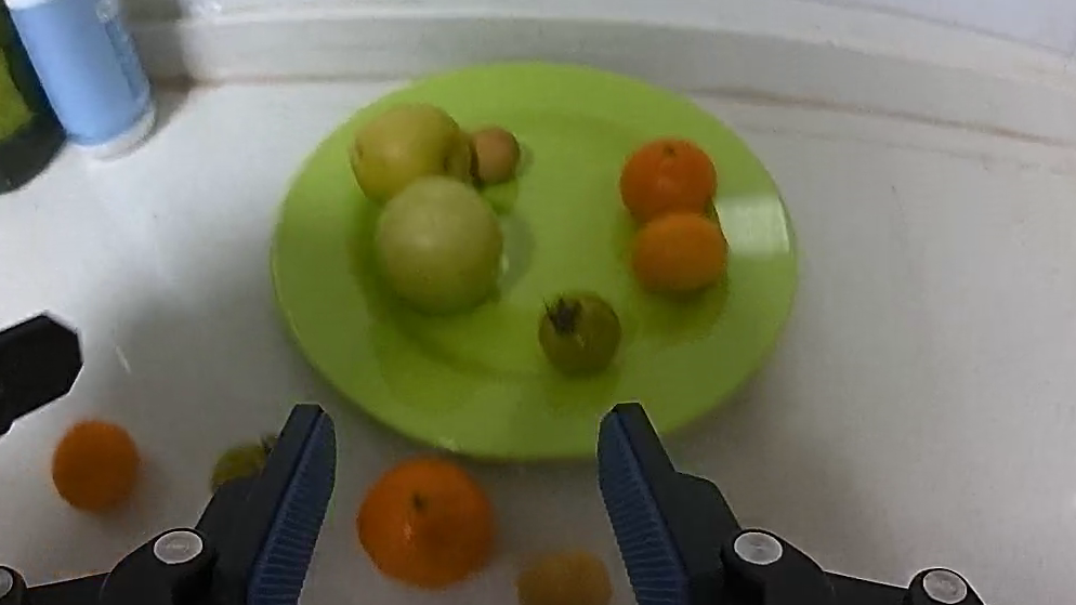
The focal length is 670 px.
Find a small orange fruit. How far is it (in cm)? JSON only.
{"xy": [682, 250], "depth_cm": 24.5}
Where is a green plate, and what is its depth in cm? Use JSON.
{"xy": [471, 382], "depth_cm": 23.3}
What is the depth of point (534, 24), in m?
0.35
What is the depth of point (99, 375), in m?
0.26
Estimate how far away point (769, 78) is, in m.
0.35
